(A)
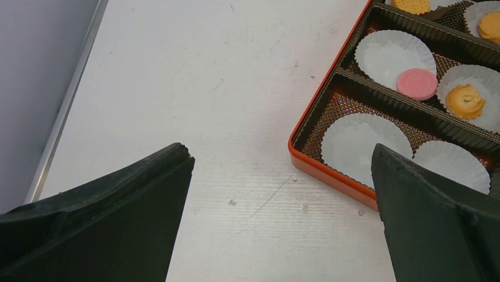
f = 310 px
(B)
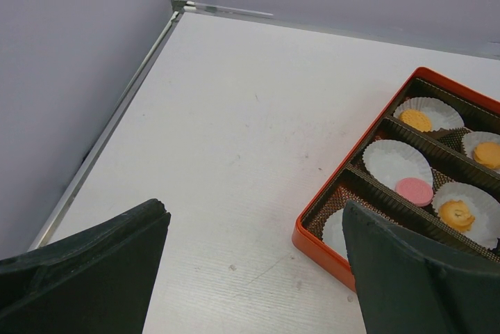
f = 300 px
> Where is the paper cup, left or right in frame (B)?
right
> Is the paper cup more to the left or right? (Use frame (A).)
right
